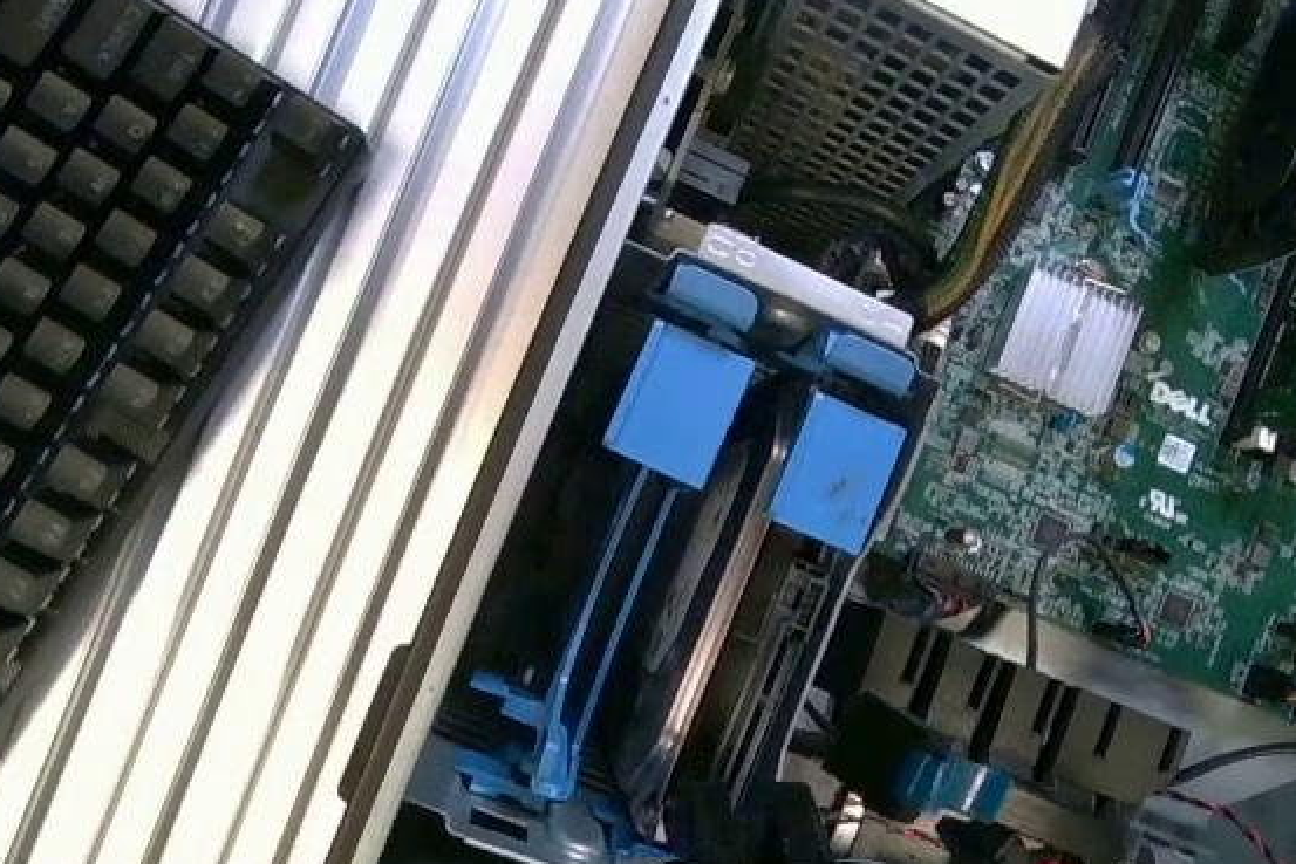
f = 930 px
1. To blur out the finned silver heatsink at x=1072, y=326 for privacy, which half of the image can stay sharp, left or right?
left
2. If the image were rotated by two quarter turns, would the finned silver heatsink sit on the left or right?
left
